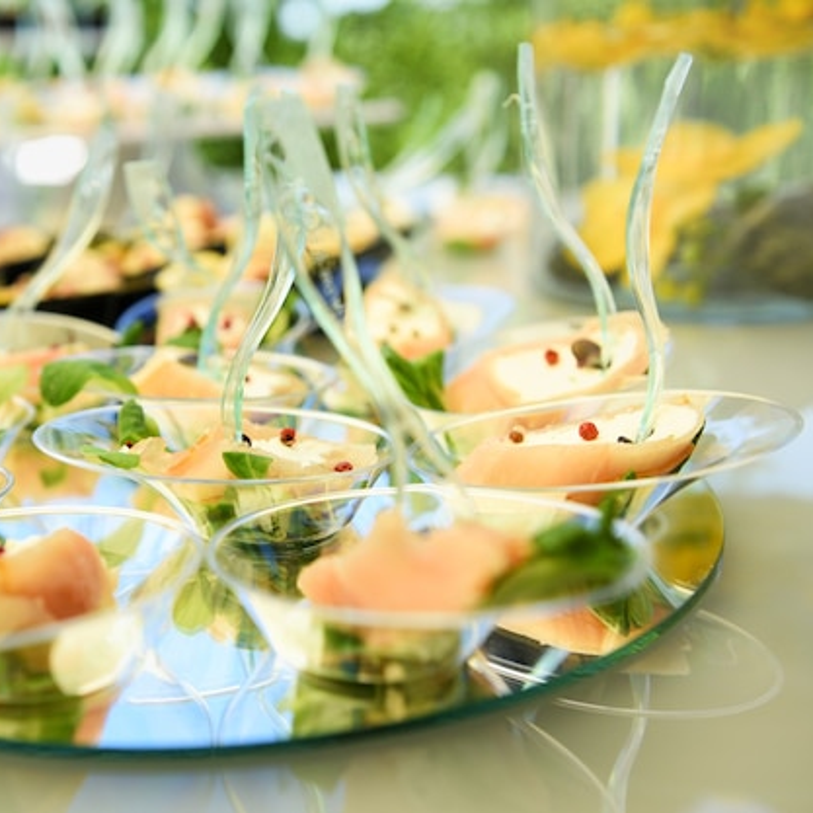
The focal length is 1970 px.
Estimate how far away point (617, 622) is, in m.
0.531
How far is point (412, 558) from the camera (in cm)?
48.3
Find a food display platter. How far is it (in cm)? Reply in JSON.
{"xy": [219, 669], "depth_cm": 51.6}
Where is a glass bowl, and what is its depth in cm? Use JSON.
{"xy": [10, 603], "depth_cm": 49.0}
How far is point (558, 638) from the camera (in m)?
0.521
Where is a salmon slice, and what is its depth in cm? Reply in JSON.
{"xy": [583, 453], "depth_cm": 56.1}
